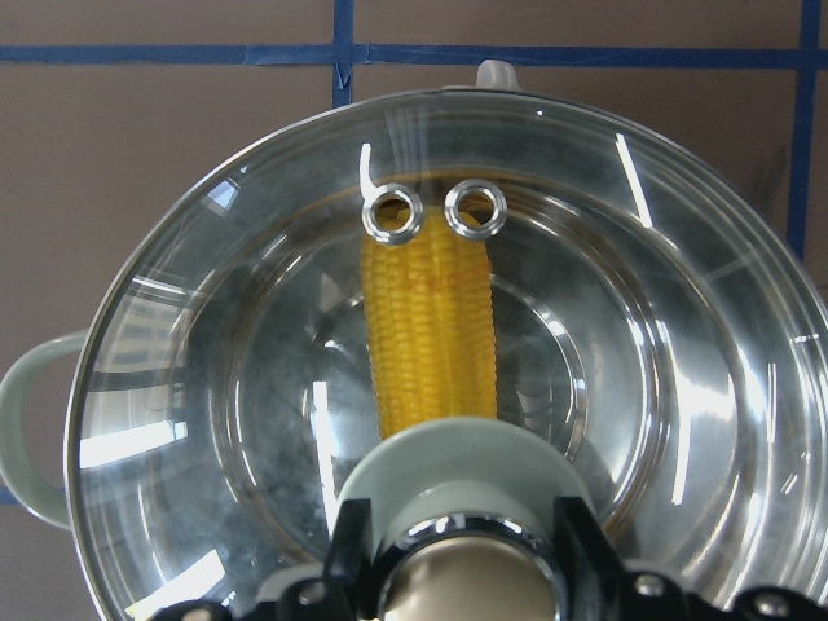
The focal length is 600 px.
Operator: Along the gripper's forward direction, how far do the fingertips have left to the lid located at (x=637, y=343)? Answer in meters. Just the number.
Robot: 0.099
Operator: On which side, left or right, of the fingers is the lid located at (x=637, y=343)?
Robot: right
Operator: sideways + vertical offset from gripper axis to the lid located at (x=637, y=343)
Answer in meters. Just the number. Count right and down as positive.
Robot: (0.082, -0.036)
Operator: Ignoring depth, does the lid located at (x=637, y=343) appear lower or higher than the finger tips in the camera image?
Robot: Higher
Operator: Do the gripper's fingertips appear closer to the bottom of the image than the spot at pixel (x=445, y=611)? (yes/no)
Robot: No
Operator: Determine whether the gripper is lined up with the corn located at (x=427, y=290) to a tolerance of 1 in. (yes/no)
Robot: No
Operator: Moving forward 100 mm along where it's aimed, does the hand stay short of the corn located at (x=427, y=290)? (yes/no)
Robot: No
